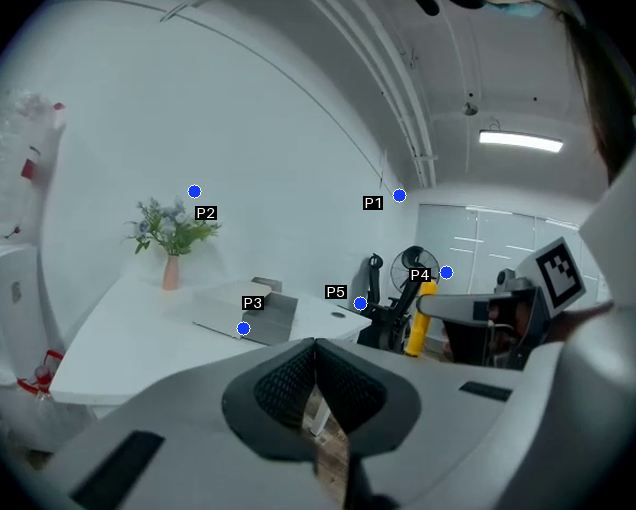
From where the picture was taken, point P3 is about 0.35 m away.
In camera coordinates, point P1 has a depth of 2.56 m.
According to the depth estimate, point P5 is 1.95 m from the camera.
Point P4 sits 2.25 m from the camera.
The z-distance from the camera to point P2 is 0.61 m.
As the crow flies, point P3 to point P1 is 2.97 m.
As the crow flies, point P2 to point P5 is 1.96 m.
